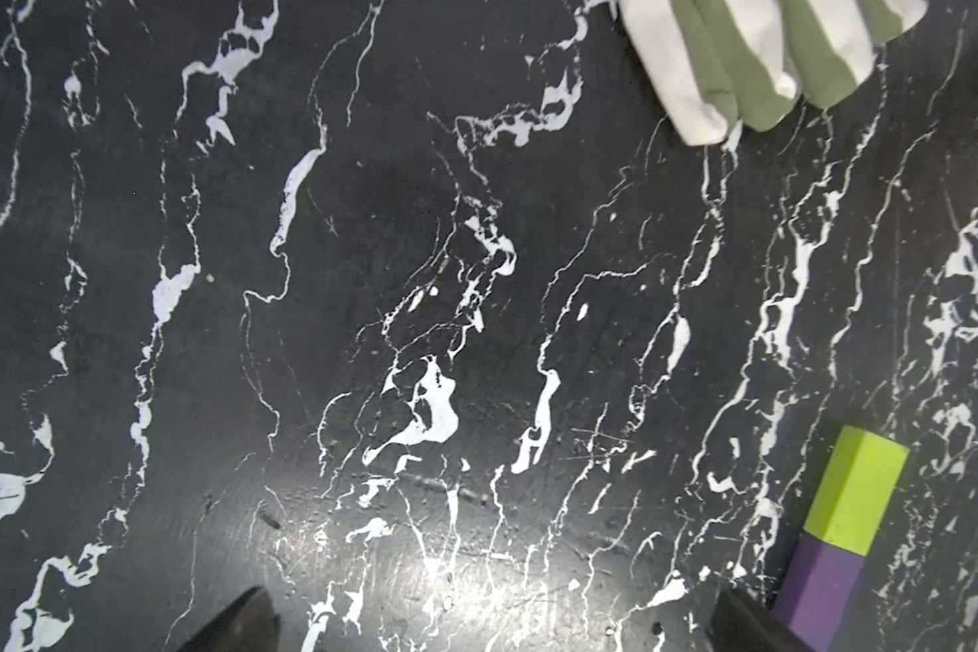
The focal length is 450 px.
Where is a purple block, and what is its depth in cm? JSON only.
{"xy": [822, 571], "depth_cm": 24.0}
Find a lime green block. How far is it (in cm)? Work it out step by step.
Position in the image: (862, 472)
Edges: (832, 544), (877, 435)
Size in the image = √((877 - 832)² + (544 - 435)²) = 118 px
Physical size ≈ 5.9 cm
Depth = focal length × physical size / size in the image = 450 × 5.9 / 118 = 22.5 cm
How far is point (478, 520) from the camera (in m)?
0.227
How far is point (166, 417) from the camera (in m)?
0.202
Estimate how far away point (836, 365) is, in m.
0.247
